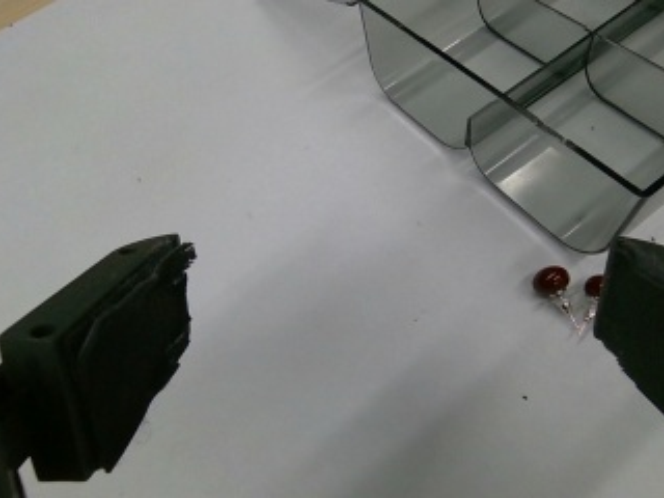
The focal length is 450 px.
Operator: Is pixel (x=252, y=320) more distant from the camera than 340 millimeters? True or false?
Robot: False.
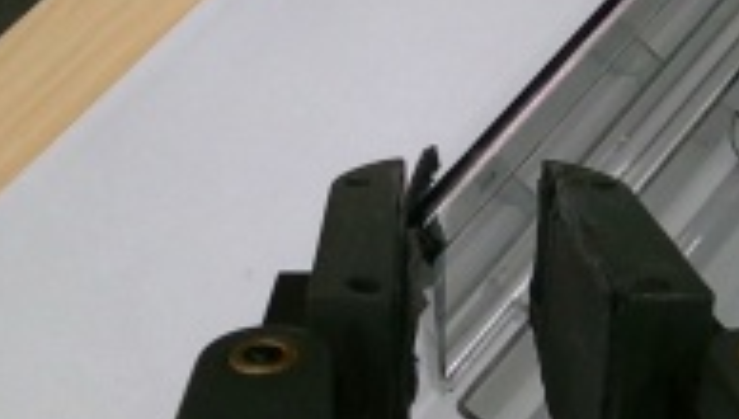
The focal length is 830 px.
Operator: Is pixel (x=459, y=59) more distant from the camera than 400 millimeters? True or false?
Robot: False.
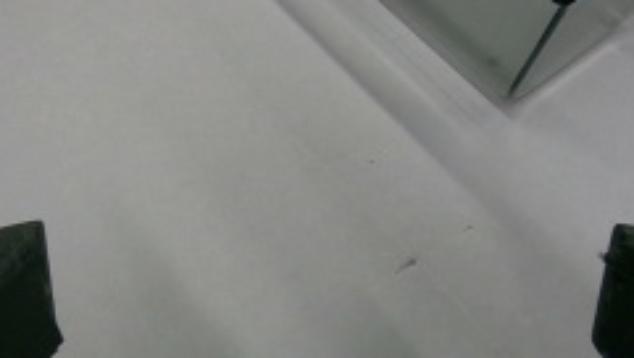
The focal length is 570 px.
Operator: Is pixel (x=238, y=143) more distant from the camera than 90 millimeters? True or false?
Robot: True.
